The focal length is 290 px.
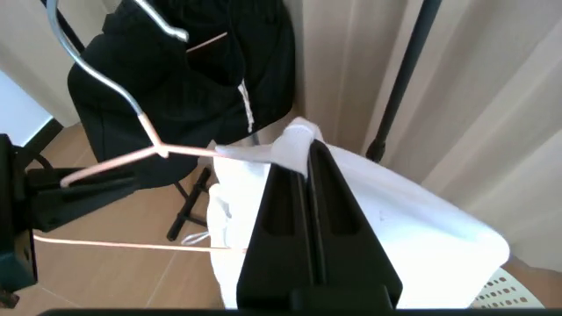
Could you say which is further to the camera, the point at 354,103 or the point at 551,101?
the point at 354,103

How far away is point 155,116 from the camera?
534 millimetres

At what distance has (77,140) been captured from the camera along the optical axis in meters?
1.634

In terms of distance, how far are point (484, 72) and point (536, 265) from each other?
1.062 meters

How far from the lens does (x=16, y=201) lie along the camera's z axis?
0.199 meters

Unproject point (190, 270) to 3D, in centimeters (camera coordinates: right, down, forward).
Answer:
(-37.5, 48.8, 122.4)

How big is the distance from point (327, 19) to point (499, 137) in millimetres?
477

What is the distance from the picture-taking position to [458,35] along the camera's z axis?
0.487 m

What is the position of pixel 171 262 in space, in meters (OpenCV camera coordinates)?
(-0.467, 0.461, 1.246)

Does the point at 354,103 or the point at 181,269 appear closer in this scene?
the point at 354,103

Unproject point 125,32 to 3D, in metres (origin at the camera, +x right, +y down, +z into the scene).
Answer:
(-0.248, -0.205, 0.459)

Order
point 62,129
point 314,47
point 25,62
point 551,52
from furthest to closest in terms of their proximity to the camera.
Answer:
point 62,129 > point 25,62 > point 314,47 > point 551,52

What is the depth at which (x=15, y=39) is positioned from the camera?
99.4 centimetres

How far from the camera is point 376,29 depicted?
54.0 cm

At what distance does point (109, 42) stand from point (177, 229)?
1016 millimetres

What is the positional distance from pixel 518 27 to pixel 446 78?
14.2 cm

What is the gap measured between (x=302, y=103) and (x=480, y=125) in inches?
17.13

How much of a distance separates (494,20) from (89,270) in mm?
1586

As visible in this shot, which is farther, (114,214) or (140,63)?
(114,214)

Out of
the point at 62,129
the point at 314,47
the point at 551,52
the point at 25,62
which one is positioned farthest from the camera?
the point at 62,129

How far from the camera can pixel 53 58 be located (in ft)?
3.345

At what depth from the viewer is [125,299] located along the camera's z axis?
1174mm

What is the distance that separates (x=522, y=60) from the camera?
1.571 feet
